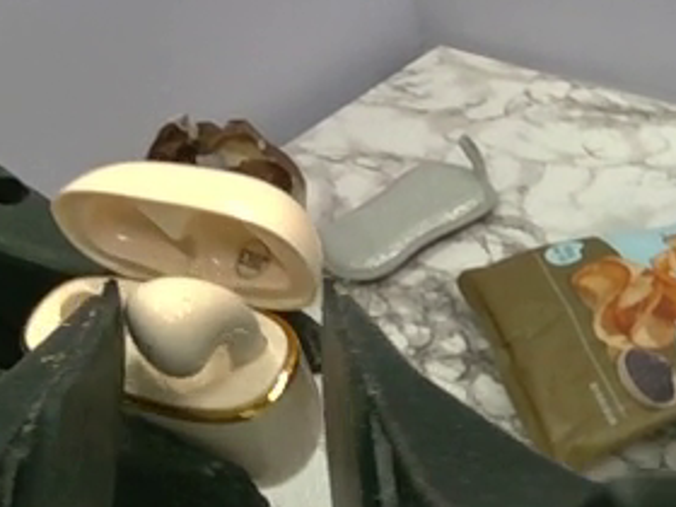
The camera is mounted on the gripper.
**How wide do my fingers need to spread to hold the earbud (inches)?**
0.7in

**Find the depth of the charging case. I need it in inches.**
6.5in

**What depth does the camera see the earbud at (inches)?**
5.7in

